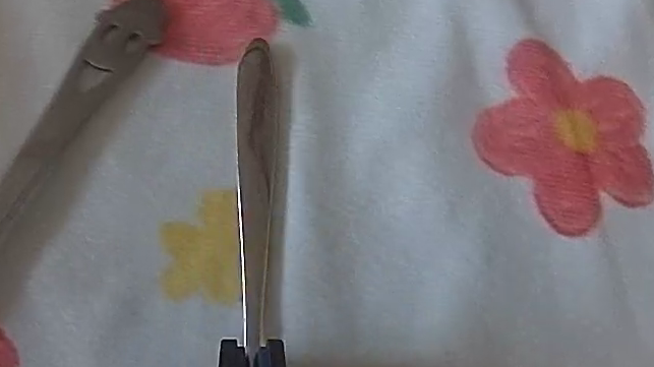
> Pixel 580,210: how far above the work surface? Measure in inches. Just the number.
0.0
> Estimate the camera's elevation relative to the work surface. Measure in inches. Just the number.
5.3
